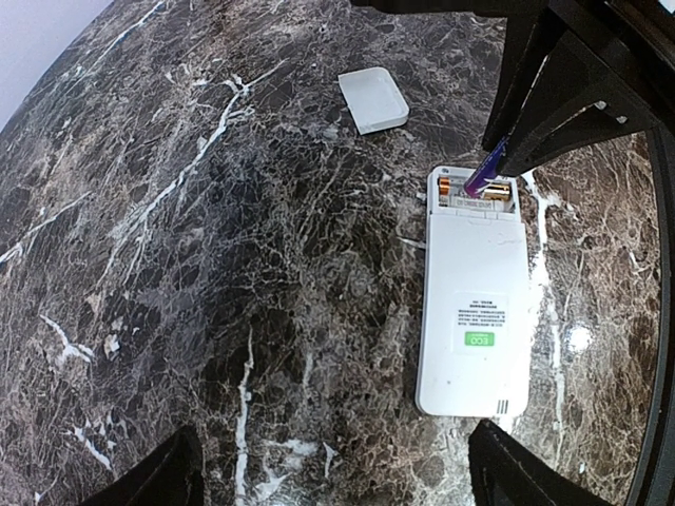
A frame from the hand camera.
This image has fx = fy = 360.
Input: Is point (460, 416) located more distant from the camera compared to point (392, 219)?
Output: No.
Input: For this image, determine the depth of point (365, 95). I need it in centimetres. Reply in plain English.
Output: Depth: 23.7 centimetres.
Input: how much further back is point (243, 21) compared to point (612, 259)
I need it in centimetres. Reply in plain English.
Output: Something like 13.1 centimetres.
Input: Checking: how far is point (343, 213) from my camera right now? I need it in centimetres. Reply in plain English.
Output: The depth is 21.1 centimetres.
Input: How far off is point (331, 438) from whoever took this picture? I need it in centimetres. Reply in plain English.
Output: Roughly 16.6 centimetres from the viewpoint.
